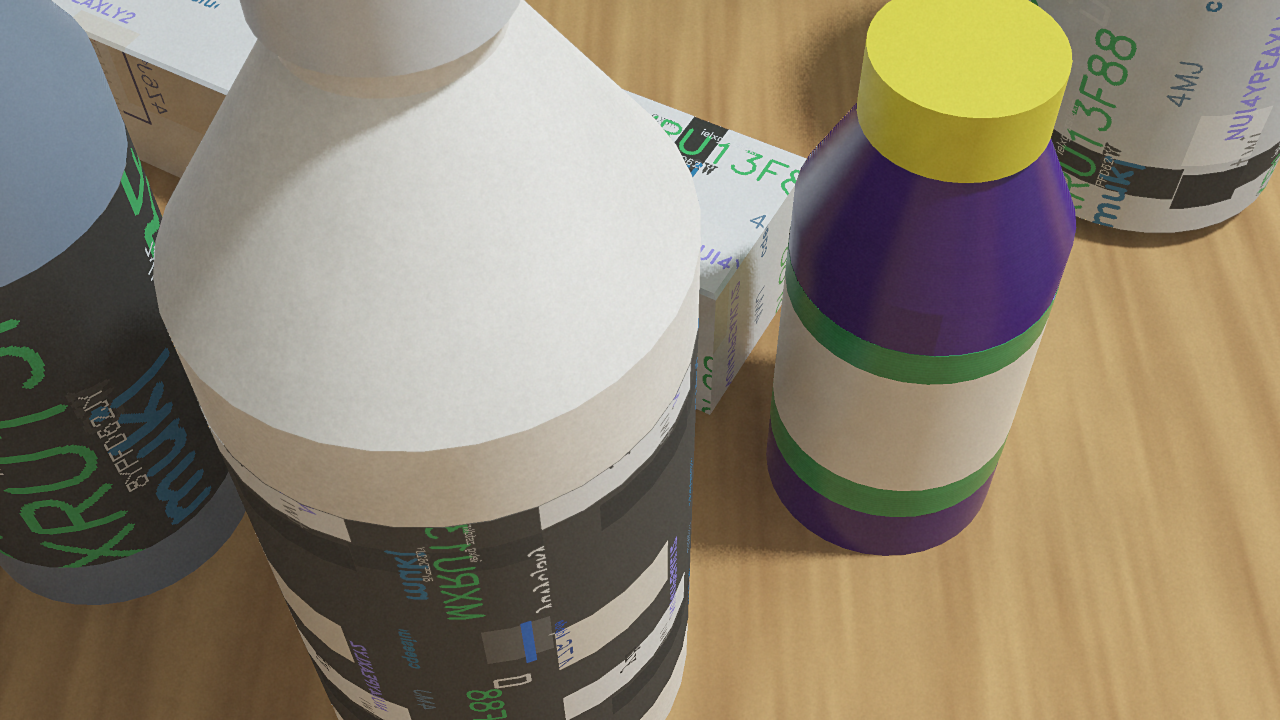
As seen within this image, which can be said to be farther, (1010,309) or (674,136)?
(674,136)

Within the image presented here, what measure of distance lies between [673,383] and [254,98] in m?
0.06

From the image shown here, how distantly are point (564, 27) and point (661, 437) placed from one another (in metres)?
0.22

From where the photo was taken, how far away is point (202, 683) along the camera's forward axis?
0.27 meters

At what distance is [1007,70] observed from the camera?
0.21 meters

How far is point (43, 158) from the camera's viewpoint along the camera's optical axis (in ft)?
0.67

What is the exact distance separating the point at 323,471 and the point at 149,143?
20.5 centimetres

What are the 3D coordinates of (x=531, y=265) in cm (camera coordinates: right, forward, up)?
(-1.2, 15.7, 1.0)

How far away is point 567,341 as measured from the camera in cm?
16.2

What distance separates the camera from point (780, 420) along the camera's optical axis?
27.5cm

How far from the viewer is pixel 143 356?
24.0 centimetres

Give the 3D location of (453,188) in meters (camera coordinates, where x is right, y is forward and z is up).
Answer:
(-0.020, 0.152, 0.018)

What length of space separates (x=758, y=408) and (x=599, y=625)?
0.11m

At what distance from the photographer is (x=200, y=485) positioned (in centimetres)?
27.1

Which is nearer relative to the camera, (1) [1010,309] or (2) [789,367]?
(1) [1010,309]

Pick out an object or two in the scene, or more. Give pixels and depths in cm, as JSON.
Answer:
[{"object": "bottle", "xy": [921, 274], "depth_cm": 22.1}]

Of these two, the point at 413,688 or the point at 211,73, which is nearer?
the point at 413,688

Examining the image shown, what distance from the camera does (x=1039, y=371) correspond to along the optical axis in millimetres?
311
